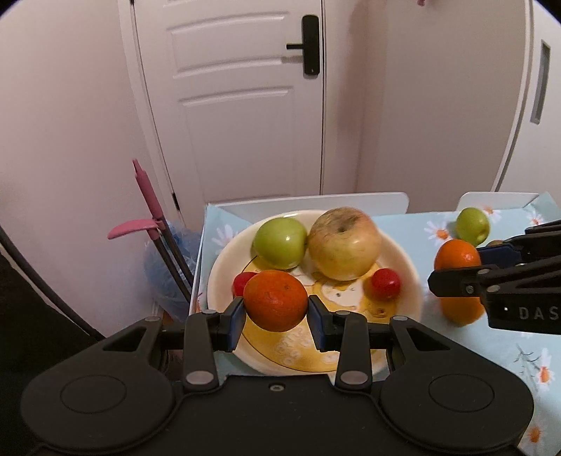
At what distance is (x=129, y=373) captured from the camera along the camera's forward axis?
56 mm

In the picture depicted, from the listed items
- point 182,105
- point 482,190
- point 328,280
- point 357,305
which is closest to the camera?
point 357,305

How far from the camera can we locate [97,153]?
2.225 feet

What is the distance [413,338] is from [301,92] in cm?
112.2

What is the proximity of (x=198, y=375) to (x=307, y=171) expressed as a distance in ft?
4.154

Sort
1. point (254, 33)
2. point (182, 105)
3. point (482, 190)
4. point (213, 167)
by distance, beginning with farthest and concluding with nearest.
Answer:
point (213, 167) → point (182, 105) → point (254, 33) → point (482, 190)

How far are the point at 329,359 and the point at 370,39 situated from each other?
114.6cm

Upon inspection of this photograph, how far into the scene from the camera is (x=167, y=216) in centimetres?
132.5

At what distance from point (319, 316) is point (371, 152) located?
1121 millimetres

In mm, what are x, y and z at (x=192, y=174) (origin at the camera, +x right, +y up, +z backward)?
(-417, 333, -1206)

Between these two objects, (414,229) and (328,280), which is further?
(414,229)

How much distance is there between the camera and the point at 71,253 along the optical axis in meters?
0.547

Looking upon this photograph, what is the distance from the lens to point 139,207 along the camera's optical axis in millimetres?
1008

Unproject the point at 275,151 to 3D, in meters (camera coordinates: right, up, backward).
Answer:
(-0.014, 0.427, -1.168)

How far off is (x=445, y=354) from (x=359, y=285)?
0.200 metres

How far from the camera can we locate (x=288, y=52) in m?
0.853

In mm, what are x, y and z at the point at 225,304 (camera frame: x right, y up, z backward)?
(-47, -56, -232)

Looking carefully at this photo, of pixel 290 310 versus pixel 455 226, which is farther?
pixel 455 226

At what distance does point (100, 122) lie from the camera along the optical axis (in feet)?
2.208

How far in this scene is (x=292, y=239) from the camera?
0.251m

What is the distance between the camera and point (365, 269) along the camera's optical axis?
0.236m

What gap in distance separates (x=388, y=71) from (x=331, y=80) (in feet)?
0.909

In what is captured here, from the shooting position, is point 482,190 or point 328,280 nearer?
point 328,280
